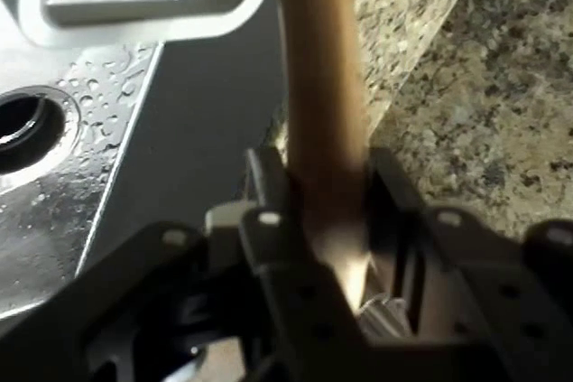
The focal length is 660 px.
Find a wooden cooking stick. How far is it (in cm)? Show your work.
Pixel: (320, 29)
Edge pixels: (285, 57), (359, 49)
Size in the image = √((359 − 285)² + (57 − 49)²) = 74 px
Real size ≈ 1.7 cm
Depth = focal length × real size ÷ size in the image = 660 × 1.7 ÷ 74 = 15.2 cm
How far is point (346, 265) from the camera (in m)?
0.148
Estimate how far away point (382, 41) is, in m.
0.481
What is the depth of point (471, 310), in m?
0.095
